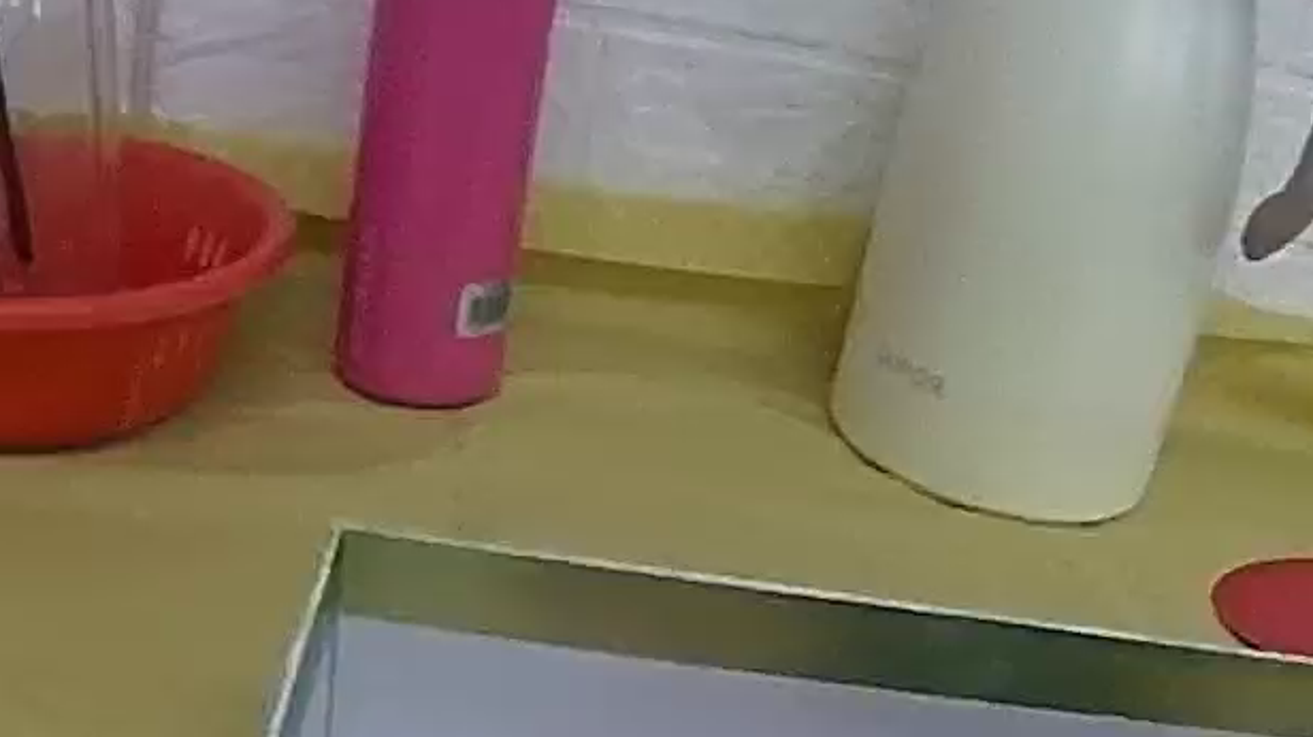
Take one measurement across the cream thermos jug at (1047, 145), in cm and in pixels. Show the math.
True span ≈ 14.3 cm
Edge pixels: (910, 86), (1280, 246)
Span in pixels = √((1280 - 910)² + (246 - 86)²) = 403 px
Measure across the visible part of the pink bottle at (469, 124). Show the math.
True span ≈ 6.0 cm
Edge pixels: (362, 108), (535, 134)
Span in pixels = √((535 - 362)² + (134 - 108)²) = 175 px
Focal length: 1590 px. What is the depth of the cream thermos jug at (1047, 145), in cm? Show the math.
Distance = focal length × true span / span in pixels = 1590 × 14.3 / 403 = 56.4 cm
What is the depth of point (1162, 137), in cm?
51.9
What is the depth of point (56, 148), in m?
0.464
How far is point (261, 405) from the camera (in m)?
0.533
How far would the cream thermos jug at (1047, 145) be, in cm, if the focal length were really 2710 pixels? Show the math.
Distance = focal length × true span / span in pixels = 2710 × 14.3 / 403 = 96.2 cm
